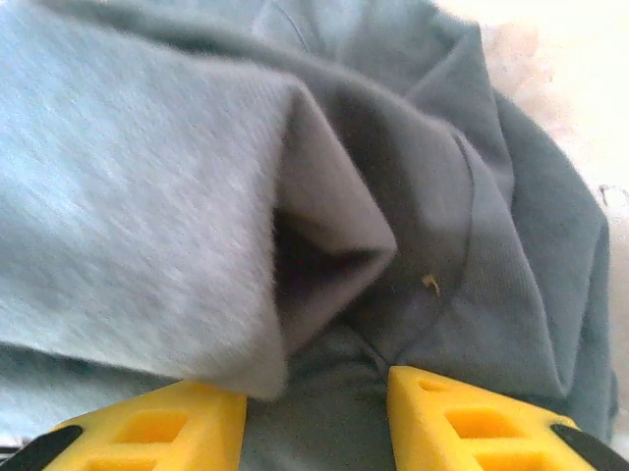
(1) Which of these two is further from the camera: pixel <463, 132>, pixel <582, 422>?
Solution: pixel <463, 132>
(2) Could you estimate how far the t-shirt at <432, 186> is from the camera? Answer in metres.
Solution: 0.102 m
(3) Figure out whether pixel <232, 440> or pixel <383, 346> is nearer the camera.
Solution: pixel <232, 440>
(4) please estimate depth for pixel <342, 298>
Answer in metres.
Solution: 0.083 m
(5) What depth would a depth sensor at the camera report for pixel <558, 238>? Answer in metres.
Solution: 0.117 m
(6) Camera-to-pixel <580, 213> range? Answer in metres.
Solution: 0.117 m
